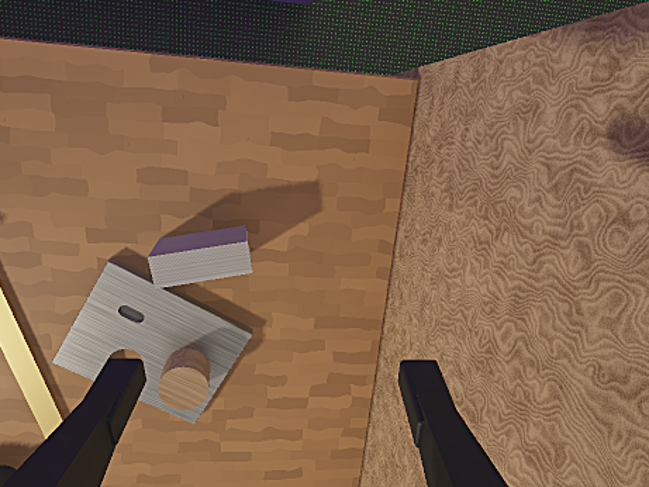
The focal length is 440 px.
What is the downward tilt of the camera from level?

about 71 degrees

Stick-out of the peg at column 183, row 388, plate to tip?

about 3.1 centimeters

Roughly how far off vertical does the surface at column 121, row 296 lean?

about 90 degrees

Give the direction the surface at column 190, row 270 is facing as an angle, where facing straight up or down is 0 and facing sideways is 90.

about 0 degrees

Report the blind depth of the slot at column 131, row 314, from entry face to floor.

about 0.8 centimeters

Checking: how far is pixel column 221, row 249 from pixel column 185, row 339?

about 10.9 centimeters

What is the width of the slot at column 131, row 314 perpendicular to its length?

about 1.1 centimeters

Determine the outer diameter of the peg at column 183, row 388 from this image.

about 4.2 centimeters

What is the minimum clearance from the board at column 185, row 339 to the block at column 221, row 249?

about 1.4 centimeters

